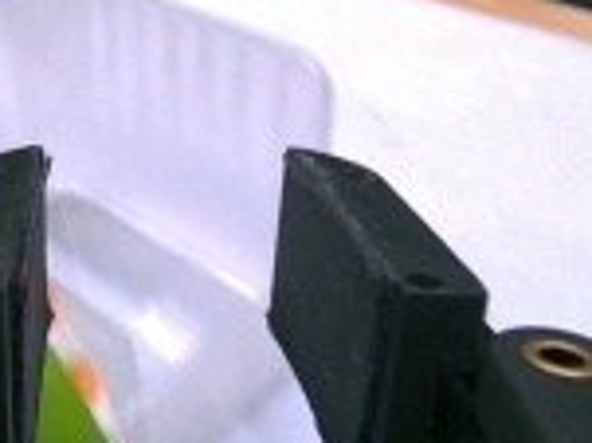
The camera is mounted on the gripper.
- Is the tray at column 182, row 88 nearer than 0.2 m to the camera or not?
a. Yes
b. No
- b.
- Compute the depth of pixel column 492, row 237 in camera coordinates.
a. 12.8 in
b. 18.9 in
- a.
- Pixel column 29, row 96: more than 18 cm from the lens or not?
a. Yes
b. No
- a.
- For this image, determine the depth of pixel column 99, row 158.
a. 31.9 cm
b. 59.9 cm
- a.
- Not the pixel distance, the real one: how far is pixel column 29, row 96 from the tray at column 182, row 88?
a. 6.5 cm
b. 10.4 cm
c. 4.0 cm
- a.
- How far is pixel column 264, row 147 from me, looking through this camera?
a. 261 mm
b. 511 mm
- a.
